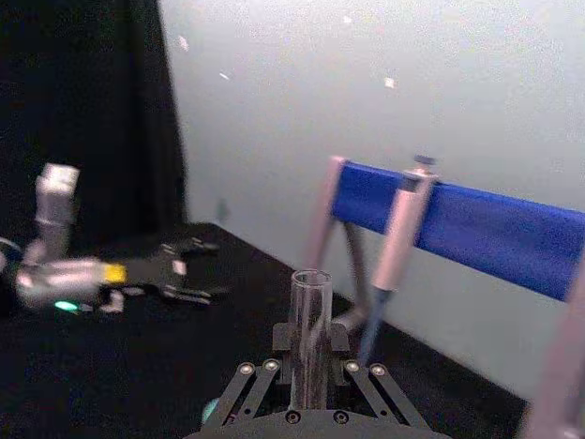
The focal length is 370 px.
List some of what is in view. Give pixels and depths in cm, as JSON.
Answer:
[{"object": "tube", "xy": [310, 312], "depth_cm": 14.1}]

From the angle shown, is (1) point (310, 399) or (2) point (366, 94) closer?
(1) point (310, 399)

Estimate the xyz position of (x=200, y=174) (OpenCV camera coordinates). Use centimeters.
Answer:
(-25.0, -12.0, 99.7)

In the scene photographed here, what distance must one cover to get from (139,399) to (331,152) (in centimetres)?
44.5

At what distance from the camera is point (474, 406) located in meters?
0.434

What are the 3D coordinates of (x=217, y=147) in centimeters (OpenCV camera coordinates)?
(-18.3, -17.4, 89.5)

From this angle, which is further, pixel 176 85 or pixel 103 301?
pixel 176 85

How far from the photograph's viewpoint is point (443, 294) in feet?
1.650

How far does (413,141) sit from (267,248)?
434mm

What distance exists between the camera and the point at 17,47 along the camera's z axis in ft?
2.629

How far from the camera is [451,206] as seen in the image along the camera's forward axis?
34.6 centimetres

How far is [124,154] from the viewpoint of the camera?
100.3 cm

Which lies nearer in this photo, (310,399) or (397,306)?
(310,399)

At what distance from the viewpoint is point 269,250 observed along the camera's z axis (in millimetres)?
820

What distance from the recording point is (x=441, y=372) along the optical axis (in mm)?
485

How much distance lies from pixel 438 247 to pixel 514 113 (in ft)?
0.560

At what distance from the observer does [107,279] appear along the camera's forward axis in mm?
429

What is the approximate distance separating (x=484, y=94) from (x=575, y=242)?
204 mm
